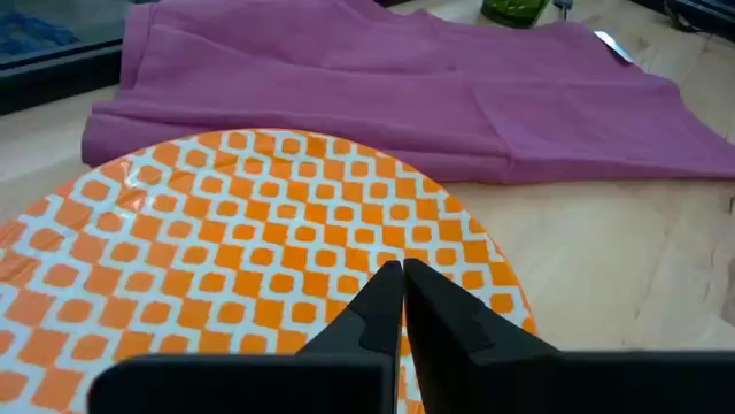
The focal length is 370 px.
Up or down in the image to point at the purple cloth napkin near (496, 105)?
Answer:
Up, as the camera sees it.
I need to line up with the purple cloth napkin. How far sideways?
Answer:
Around 0.087 m right.
I need the approach-axis distance from the fingertips to the purple cloth napkin.
Answer:
That'd be 0.202 m.
